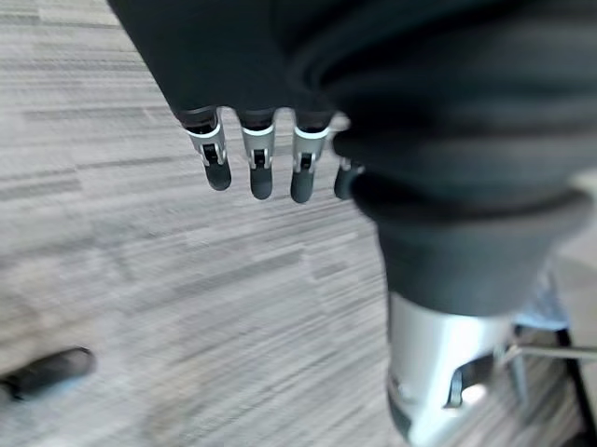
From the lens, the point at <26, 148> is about 48 cm away.
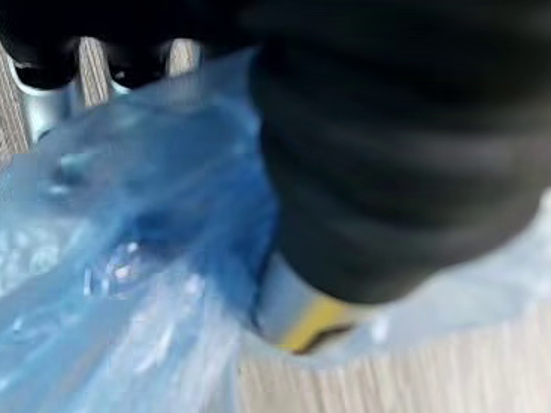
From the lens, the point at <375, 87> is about 6 cm away.
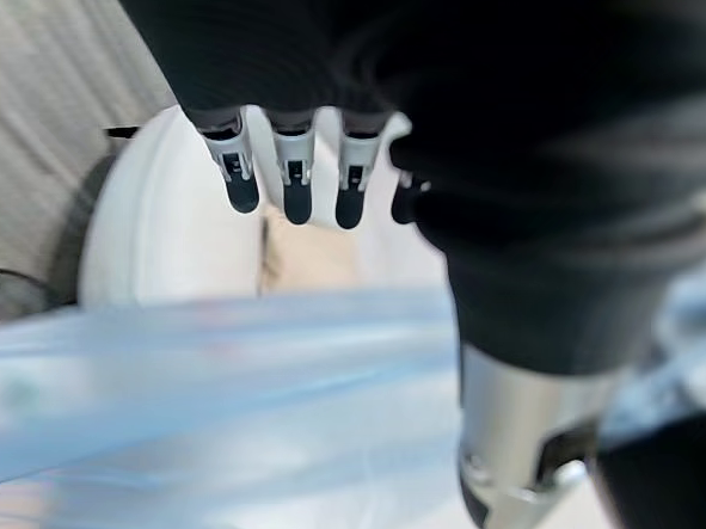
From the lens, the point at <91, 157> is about 93 cm away.
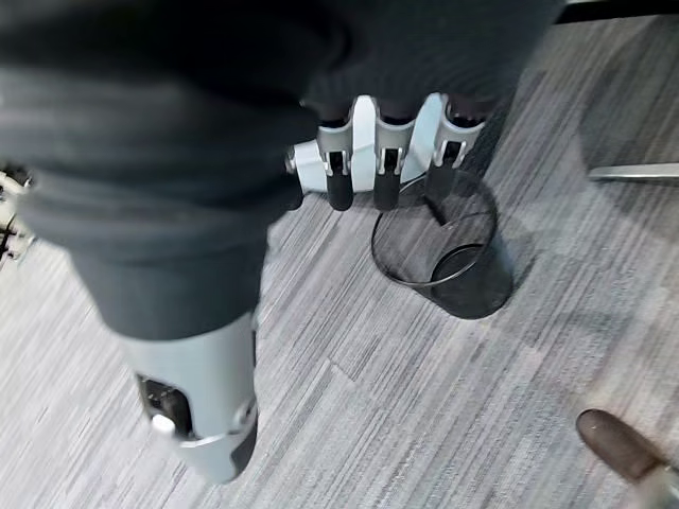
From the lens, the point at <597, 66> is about 74 cm away.
